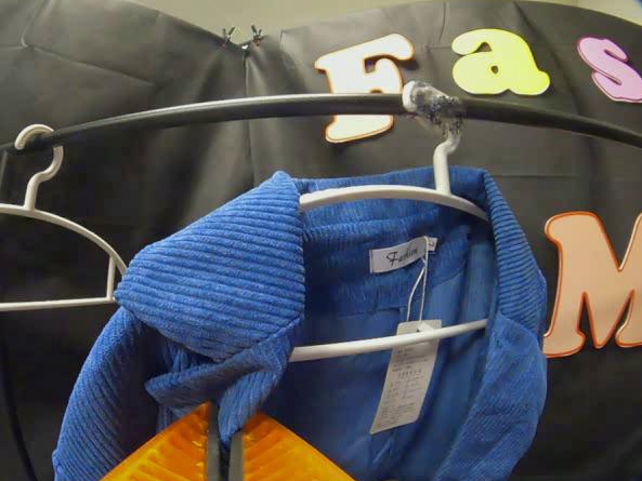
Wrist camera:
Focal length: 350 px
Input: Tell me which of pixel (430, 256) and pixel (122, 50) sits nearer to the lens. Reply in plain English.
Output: Should be pixel (430, 256).
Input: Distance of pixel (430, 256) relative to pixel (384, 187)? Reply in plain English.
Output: Around 7.3 cm, point to point.
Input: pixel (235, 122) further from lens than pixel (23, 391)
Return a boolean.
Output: true
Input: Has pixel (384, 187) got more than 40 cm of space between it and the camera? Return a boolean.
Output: false
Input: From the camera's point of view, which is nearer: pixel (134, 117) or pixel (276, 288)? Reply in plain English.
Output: Pixel (276, 288) sits closer.
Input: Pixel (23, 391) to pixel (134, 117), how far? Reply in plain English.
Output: Somewhere around 60.4 cm.
